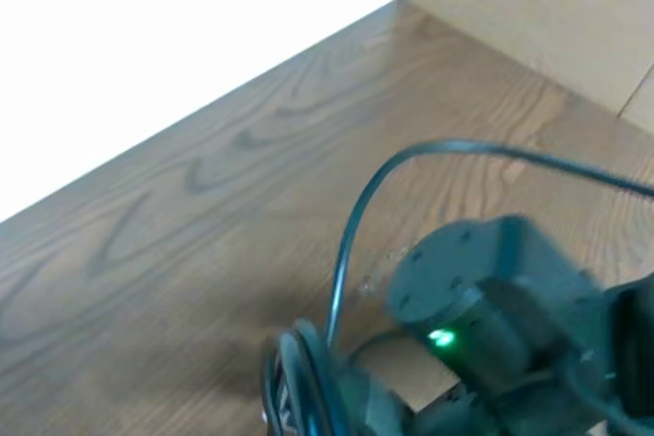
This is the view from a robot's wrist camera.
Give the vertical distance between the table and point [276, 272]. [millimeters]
approx. 0mm
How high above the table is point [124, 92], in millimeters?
approx. 67mm
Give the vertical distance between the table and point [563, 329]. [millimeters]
approx. 261mm
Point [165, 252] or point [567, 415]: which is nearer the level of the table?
point [165, 252]
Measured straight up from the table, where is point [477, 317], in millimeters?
approx. 255mm
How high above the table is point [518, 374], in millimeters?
approx. 230mm
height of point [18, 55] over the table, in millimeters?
approx. 142mm
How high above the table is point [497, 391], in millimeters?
approx. 218mm
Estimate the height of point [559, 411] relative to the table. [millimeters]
approx. 214mm
